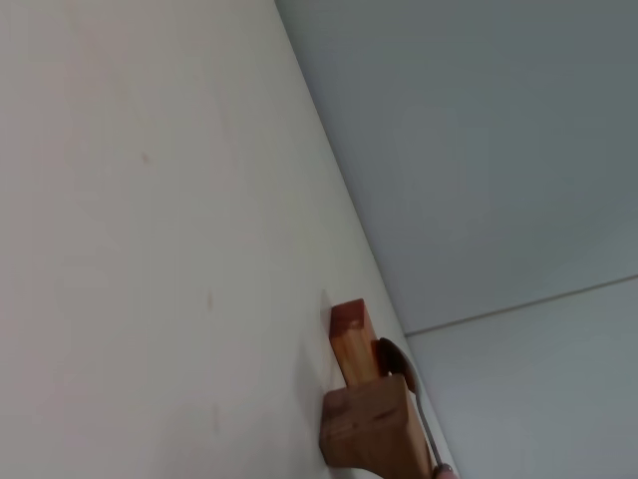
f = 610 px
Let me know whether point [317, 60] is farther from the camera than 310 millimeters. yep
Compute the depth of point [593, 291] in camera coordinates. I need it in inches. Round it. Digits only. 25
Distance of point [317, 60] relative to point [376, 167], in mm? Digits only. 108
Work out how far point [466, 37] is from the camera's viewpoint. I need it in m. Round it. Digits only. 0.47
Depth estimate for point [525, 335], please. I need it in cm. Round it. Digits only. 66
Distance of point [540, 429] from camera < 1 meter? yep
